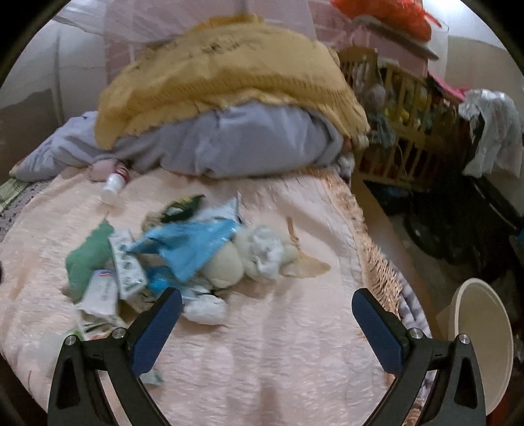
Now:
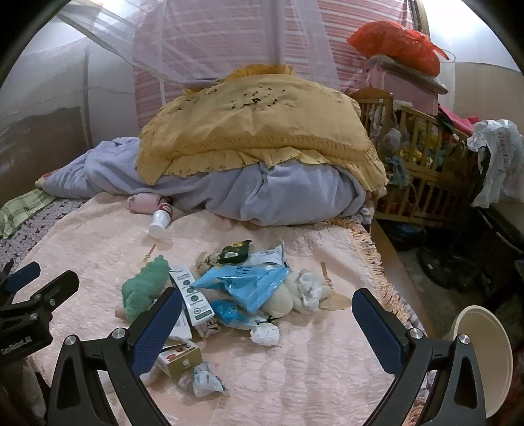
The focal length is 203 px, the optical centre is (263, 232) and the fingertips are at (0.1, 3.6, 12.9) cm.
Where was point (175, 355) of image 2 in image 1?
[100, 336]
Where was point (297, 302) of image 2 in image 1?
[249, 267]
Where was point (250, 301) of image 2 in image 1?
[181, 265]
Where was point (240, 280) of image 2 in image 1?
[174, 240]
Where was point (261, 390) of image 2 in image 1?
[203, 384]
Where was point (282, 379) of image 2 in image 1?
[229, 372]
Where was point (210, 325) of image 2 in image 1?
[145, 298]
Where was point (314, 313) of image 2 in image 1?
[273, 281]
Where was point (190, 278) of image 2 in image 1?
[127, 242]
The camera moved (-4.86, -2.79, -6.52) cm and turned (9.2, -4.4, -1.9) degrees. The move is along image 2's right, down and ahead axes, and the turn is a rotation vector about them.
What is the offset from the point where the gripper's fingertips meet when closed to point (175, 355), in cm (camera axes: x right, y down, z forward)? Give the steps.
Same point in image 1: (100, 336)
Lens distortion: too large to triangulate
Depth ≈ 18.3 cm
Right of the camera ≈ -10.1 cm
Down from the camera ≈ 14.0 cm
From the fingertips = (right, down, depth) - fingertips = (-10.1, 14.0, 18.3) - (0.1, 3.6, 12.9) = (-10.2, 10.4, 5.4) cm
Is that point where the fingertips would close? no
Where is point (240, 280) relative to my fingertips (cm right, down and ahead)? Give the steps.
Same point in image 1: (174, 240)
Lens distortion: too large to triangulate
Depth ≈ 26.3 cm
Right of the camera ≈ -3.1 cm
Down from the camera ≈ 6.5 cm
From the fingertips = (right, down, depth) - fingertips = (-3.1, 6.5, 26.3) - (0.1, 3.6, 12.9) = (-3.2, 2.9, 13.4) cm
Is that point where the fingertips would close? no
